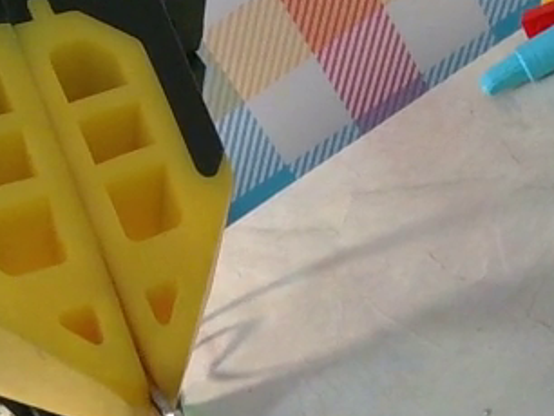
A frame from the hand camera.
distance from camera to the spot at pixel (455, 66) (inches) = 32
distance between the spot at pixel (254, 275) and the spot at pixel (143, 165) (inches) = 20
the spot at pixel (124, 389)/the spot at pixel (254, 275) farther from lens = spot at pixel (254, 275)
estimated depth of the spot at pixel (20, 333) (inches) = 4
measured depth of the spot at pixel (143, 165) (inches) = 4
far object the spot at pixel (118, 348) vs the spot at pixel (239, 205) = spot at pixel (239, 205)
